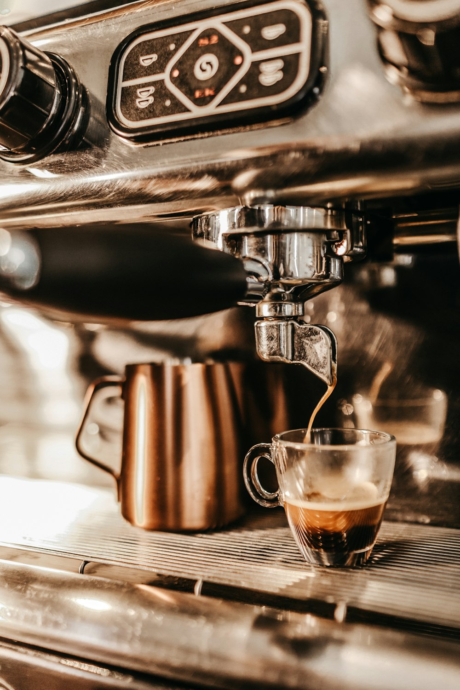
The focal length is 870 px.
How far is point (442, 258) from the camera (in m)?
0.479
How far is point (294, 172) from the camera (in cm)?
35.3
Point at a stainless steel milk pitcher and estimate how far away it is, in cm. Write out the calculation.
Position in the image: (176, 444)
Edges: (165, 364), (187, 529)
Apparent span = sqrt((187 - 165)**2 + (529 - 364)**2) = 166 px
Actual span ~ 9.1 cm
Distance = focal length * actual span / apparent span = 870 * 9.1 / 166 = 47.7 cm
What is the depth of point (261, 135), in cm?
35.2
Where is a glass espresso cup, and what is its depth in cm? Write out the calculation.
Position in the image: (327, 489)
Edges: (278, 434), (374, 542)
Apparent span = sqrt((374 - 278)**2 + (542 - 434)**2) = 144 px
Actual span ~ 6.9 cm
Distance = focal length * actual span / apparent span = 870 * 6.9 / 144 = 41.7 cm
